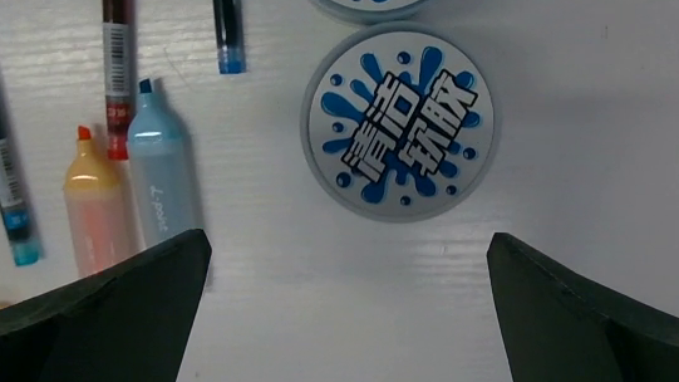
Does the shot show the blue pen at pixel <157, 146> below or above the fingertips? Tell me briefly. The blue pen at pixel <157, 146> appears above the fingertips in the shot.
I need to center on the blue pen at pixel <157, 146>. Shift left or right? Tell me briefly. That's left.
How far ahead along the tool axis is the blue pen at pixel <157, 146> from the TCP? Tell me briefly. Still 64 mm.
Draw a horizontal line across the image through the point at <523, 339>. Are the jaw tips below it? No.
